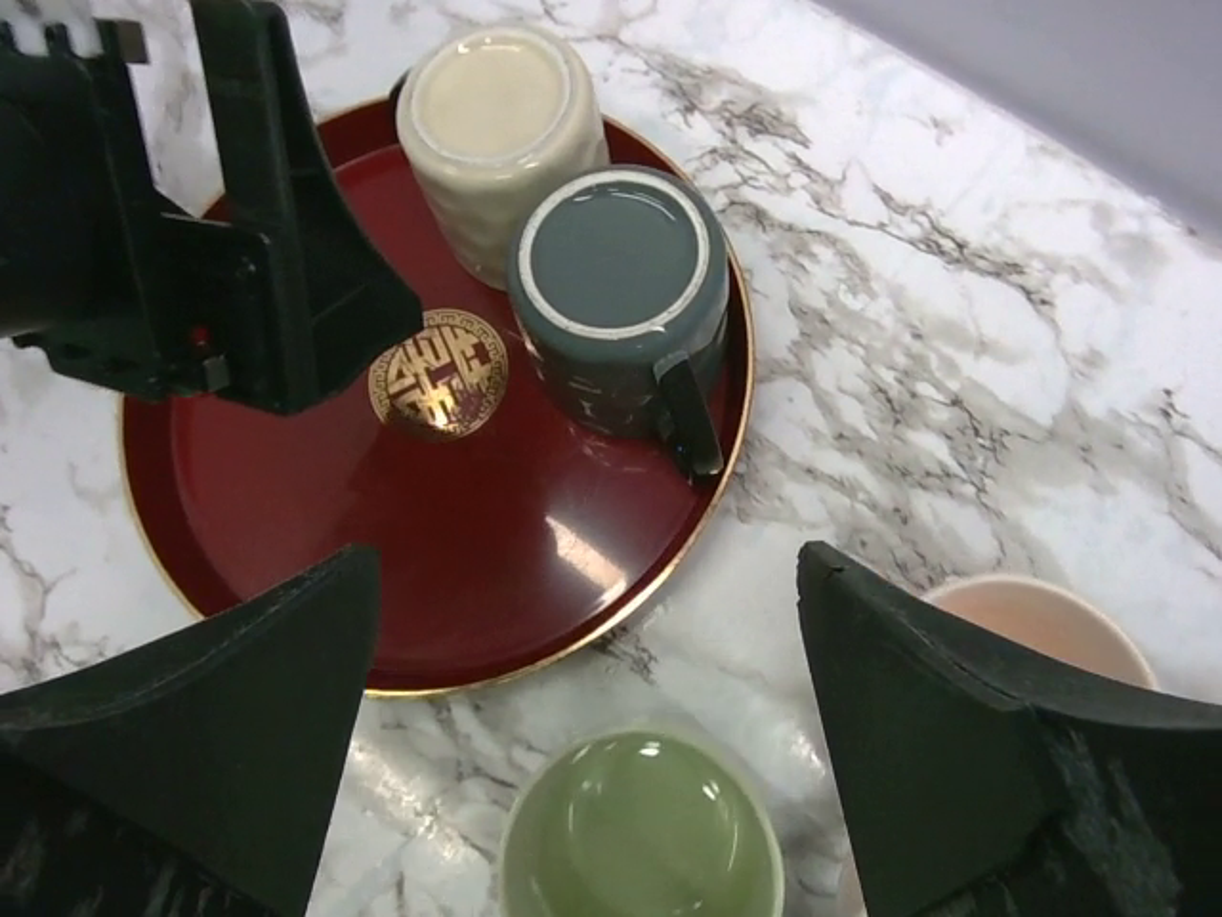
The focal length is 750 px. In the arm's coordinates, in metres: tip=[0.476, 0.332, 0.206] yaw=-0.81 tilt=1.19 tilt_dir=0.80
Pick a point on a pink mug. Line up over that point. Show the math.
Pink mug: at (1041, 631)
Going straight down, the gripper lands at: (642, 640)
Error right in the picture ≈ 0.134 m
Error up in the picture ≈ -0.007 m
Picture right, in the arm's axes = (cos(yaw), sin(yaw)) = (cos(-0.81), sin(-0.81)) = (0.689, -0.724)
Picture up, in the arm's axes = (-sin(yaw), cos(yaw)) = (0.724, 0.689)
Move = error right · picture right + error up · picture up = 0.134 · (0.689, -0.724) + (-0.007) · (0.724, 0.689) = (0.087, -0.102) m
Target = tip + move = (0.476, 0.332) + (0.087, -0.102) = (0.563, 0.230) m
Length of the move = √(0.087² + (-0.102)²) = 0.134 m
Already lined up (within 0.02 m)? 0.134 ≥ 0.02, so no
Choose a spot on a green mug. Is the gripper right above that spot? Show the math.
Green mug: at (640, 841)
Going straight down, the gripper lands at: (642, 640)
Error right in the picture ≈ 0.001 m
Error up in the picture ≈ -0.073 m
Picture right, in the arm's axes = (cos(yaw), sin(yaw)) = (cos(-0.81), sin(-0.81)) = (0.689, -0.724)
Picture up, in the arm's axes = (-sin(yaw), cos(yaw)) = (0.724, 0.689)
Move = error right · picture right + error up · picture up = 0.001 · (0.689, -0.724) + (-0.073) · (0.724, 0.689) = (-0.052, -0.051) m
Target = tip + move = (0.476, 0.332) + (-0.052, -0.051) = (0.424, 0.281) m
Length of the move = √((-0.052)² + (-0.051)²) = 0.073 m
Lined up (within 0.02 m)? 0.073 ≥ 0.02, so no
